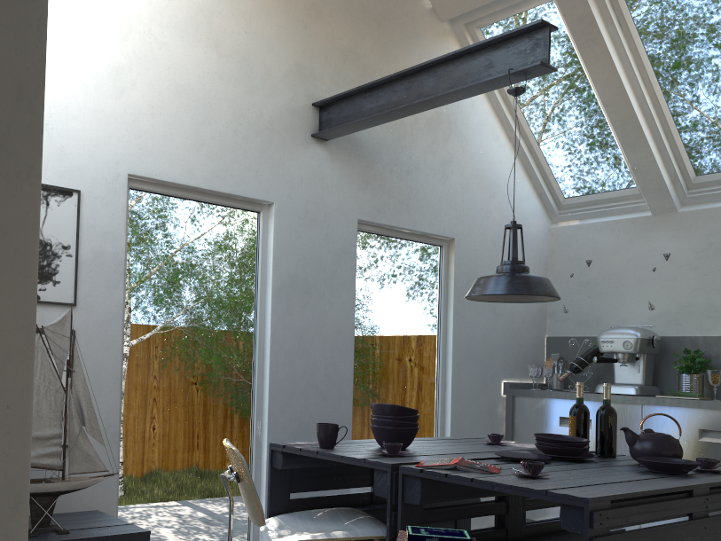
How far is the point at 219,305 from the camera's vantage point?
4434mm

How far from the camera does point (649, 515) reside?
269cm

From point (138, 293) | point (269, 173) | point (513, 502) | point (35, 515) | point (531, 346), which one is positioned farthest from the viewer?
point (531, 346)

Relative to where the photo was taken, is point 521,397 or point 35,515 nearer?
point 35,515

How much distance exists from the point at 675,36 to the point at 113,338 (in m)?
3.95

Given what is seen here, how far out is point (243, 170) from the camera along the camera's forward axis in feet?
14.8

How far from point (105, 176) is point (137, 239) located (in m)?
0.39

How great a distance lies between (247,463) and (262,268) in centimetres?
117

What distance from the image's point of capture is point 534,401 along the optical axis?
5.95 metres

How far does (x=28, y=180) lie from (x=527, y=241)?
511 cm

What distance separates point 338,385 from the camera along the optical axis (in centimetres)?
492

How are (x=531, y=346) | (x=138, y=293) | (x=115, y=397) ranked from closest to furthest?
(x=115, y=397), (x=138, y=293), (x=531, y=346)

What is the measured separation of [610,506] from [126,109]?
2.93 metres

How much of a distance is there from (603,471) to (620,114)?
3.17 m

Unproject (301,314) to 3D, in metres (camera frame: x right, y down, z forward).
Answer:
(-0.36, 0.27, 4.75)

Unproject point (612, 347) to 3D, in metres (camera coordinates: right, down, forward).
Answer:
(1.74, 0.55, 5.77)

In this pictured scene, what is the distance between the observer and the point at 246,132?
455 centimetres

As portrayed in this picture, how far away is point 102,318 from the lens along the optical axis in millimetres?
3798

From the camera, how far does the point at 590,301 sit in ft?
20.9

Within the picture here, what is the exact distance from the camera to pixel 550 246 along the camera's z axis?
6.66 metres

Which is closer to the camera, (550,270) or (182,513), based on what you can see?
(182,513)

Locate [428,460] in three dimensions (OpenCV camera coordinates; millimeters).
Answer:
(268, 771, 3170)
